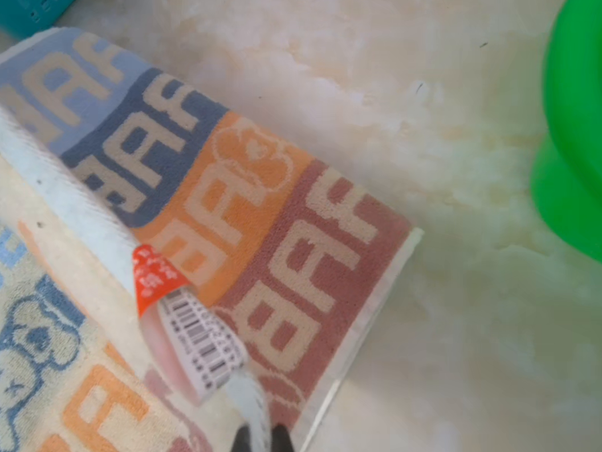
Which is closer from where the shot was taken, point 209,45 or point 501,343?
point 501,343

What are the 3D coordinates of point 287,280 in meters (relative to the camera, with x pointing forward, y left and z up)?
(0.214, 0.009, -0.029)

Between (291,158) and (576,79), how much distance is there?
132 mm

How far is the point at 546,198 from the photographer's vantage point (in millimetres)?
202

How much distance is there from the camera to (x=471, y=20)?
26.0cm

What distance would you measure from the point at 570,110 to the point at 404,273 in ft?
0.351

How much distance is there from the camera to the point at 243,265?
21.4 centimetres

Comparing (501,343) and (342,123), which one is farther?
(342,123)

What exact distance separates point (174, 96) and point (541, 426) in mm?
259

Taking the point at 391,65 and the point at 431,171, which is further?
the point at 391,65

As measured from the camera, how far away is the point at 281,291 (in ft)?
0.697

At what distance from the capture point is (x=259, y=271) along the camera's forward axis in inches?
8.43

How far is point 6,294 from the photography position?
225 mm

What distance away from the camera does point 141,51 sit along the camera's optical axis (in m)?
0.269

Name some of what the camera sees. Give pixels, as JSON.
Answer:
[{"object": "barcode label", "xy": [201, 343]}, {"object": "red tag", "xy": [151, 274]}]

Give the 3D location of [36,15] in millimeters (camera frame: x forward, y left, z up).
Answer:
(259, 193, 143)

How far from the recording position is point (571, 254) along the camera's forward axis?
217mm

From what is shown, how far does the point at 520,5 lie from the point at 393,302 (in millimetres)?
197
